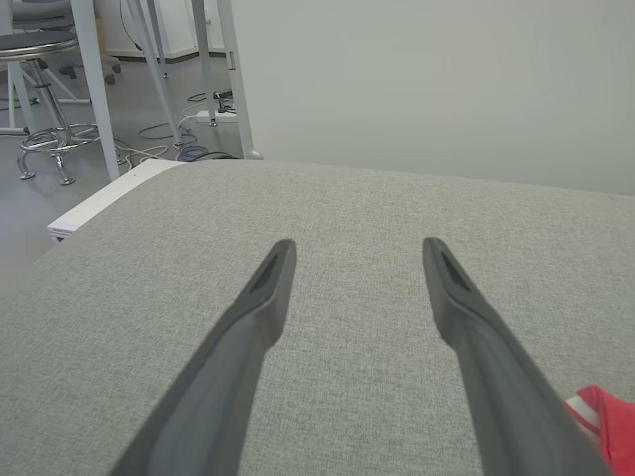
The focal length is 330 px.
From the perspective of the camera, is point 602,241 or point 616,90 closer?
point 602,241

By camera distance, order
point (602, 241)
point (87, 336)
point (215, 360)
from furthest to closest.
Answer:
point (602, 241)
point (87, 336)
point (215, 360)

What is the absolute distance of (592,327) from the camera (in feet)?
0.725

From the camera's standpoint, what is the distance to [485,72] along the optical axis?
525 mm

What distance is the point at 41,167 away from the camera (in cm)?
138.2

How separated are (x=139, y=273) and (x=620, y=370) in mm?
382

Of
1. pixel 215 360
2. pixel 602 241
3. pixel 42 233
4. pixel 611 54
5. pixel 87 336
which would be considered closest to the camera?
pixel 215 360

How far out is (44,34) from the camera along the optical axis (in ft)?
3.562

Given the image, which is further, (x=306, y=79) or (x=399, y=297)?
(x=306, y=79)

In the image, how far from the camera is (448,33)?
0.508 m

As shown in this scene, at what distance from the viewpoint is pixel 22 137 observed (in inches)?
66.28

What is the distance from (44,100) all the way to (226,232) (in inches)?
52.02

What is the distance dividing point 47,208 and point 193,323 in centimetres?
122.9

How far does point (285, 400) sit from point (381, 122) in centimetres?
57.5

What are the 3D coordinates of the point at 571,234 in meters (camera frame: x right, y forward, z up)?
(0.263, 0.307, 0.004)

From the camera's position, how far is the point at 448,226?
324 mm

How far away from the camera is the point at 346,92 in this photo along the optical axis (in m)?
0.627

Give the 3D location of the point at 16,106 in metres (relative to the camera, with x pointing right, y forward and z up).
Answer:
(-1.502, 1.650, 0.657)

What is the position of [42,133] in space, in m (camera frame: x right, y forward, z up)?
(-1.117, 1.356, 0.425)

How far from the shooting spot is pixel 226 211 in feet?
1.215

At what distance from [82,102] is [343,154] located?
201.9cm

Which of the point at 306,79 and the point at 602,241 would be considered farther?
the point at 306,79

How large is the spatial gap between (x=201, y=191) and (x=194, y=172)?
0.236 ft
